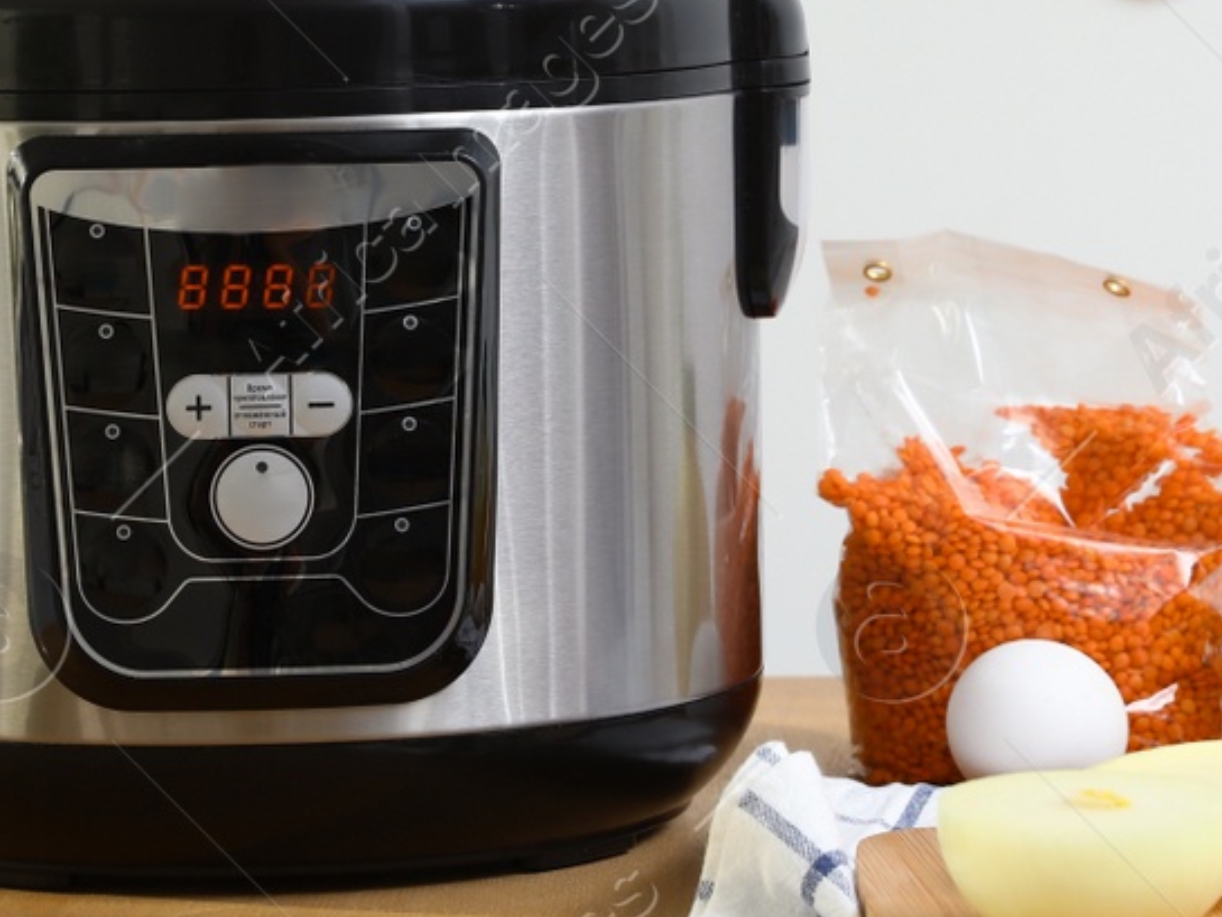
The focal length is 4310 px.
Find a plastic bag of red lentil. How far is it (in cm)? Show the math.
Pixel: (1019, 489)
Endpoints: (947, 229), (1135, 740)
Span in the image = √((1135 − 947)² + (740 − 229)²) = 544 px
Real span ≈ 14.8 cm
Depth = focal length × real span / span in the image = 4310 × 14.8 / 544 = 117.3 cm
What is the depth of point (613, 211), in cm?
108.7
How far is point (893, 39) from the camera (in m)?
2.055
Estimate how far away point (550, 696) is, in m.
1.081
